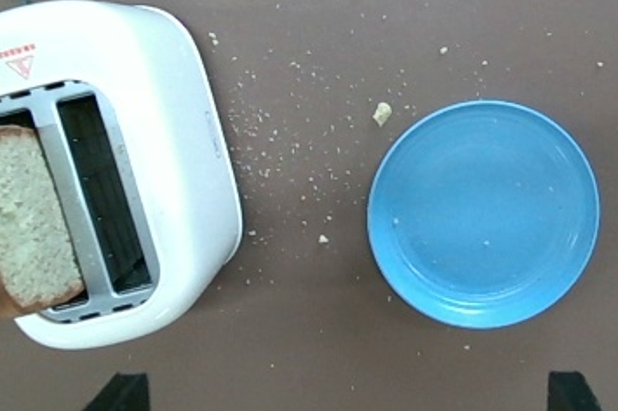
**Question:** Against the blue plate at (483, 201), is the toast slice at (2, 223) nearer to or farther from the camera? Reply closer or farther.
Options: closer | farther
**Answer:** closer

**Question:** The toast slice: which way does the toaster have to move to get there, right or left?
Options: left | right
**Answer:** left

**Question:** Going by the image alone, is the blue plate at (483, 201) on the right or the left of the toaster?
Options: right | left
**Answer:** right

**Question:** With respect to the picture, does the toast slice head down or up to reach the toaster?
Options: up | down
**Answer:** up

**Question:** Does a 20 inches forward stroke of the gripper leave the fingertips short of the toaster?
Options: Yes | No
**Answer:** No

